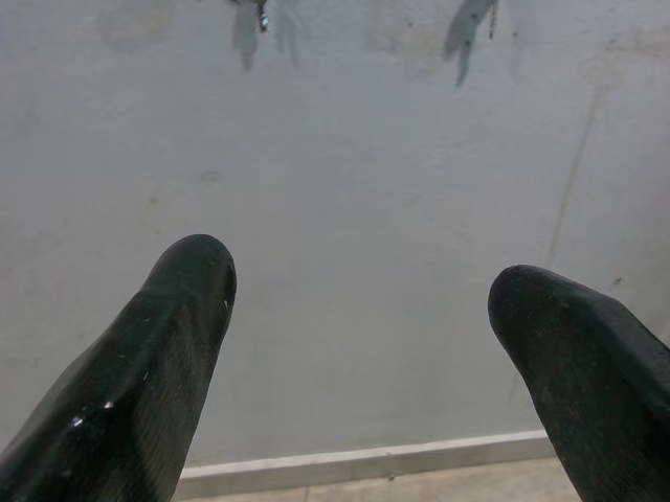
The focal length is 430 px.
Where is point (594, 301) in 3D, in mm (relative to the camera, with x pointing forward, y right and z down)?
(75, 45, 9)

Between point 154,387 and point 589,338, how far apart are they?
0.224 ft

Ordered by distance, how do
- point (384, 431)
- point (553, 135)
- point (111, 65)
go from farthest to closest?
point (384, 431) > point (553, 135) > point (111, 65)

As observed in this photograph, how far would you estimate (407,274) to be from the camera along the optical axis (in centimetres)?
61.3

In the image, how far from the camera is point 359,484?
34.04 inches

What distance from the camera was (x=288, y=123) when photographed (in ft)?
1.60

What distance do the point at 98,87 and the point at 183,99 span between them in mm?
87

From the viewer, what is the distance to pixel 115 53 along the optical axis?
1.421 ft

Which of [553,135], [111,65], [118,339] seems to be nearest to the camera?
[118,339]

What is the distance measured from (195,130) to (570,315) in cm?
47.6

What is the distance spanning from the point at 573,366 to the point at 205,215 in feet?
1.67

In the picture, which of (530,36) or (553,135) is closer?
(530,36)

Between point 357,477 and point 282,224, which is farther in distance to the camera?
point 357,477

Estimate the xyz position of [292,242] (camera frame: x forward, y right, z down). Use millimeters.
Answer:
(565, -62, -11)

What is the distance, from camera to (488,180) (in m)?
0.55

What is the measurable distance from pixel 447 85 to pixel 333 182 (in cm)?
17.4

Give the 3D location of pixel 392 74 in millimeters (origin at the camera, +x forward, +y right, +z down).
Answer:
(475, 59, -197)

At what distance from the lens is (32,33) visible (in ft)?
1.37

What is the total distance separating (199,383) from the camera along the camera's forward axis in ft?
0.26

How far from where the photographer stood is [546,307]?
0.266 ft

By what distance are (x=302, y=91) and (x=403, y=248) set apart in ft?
0.81

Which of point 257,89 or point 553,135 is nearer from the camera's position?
point 257,89

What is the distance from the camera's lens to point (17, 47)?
1.384ft
